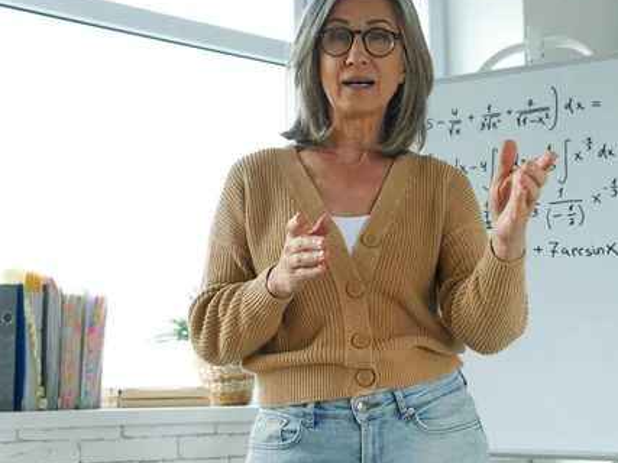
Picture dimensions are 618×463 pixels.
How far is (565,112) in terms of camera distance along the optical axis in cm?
255

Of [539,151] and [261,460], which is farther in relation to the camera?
[539,151]

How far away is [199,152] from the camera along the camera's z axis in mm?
3078

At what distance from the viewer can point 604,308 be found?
2.44m

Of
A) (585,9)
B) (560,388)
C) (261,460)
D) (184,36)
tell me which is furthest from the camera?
(585,9)

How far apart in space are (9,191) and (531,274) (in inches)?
53.9

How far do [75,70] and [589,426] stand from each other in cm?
167

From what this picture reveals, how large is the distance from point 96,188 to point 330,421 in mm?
1680

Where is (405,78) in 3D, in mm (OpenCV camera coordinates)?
(154, -243, 1604)

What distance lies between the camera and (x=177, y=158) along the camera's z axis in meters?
3.03

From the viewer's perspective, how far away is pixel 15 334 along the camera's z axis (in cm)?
236

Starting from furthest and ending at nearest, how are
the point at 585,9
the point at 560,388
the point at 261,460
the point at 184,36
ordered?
the point at 585,9 > the point at 184,36 > the point at 560,388 > the point at 261,460

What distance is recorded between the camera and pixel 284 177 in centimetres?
153

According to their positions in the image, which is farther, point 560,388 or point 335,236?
point 560,388

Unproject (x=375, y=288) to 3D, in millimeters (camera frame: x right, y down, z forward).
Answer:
(94, 81, 1434)

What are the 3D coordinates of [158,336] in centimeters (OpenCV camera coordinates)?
(-43, 30, 288)

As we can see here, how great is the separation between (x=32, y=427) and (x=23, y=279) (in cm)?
35

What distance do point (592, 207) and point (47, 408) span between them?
1.41m

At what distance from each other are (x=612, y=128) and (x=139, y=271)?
135 cm

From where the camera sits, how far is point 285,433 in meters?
1.35

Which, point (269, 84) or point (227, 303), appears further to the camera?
point (269, 84)

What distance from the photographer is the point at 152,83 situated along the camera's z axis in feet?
9.87

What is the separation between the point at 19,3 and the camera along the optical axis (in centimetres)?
266
